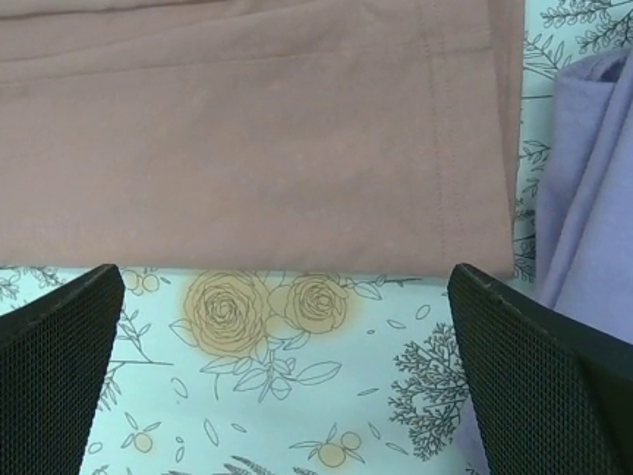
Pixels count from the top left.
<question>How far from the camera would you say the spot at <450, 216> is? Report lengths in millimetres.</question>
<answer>229mm</answer>
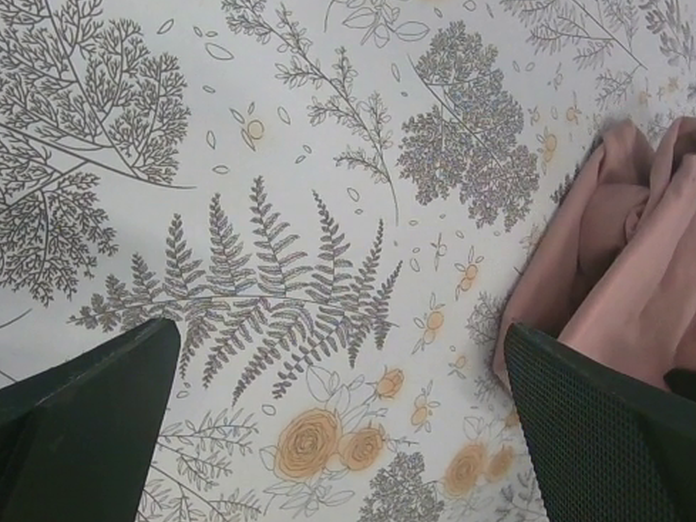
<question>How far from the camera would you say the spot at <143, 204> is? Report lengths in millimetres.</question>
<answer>202mm</answer>
